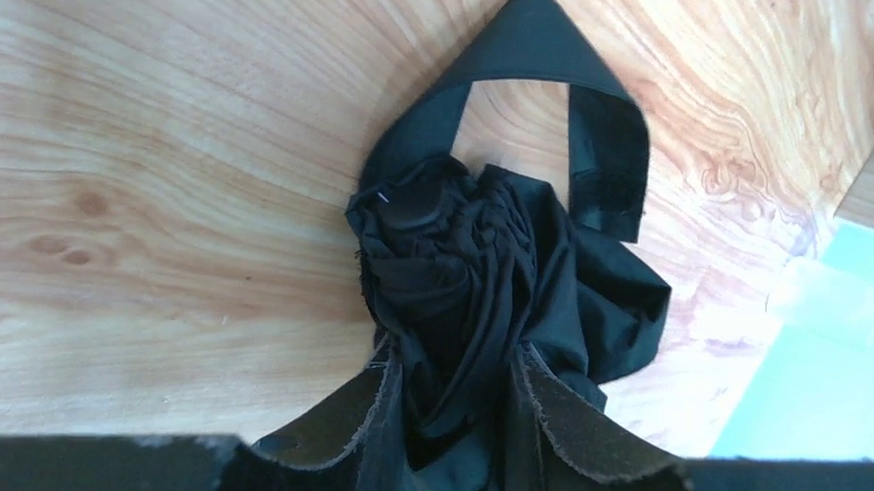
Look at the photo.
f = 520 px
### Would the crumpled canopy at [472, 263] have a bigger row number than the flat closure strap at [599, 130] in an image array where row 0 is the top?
Yes.

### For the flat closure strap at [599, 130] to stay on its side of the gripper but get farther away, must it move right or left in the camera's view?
Right.

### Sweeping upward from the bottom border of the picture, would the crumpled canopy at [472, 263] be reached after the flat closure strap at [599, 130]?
No.

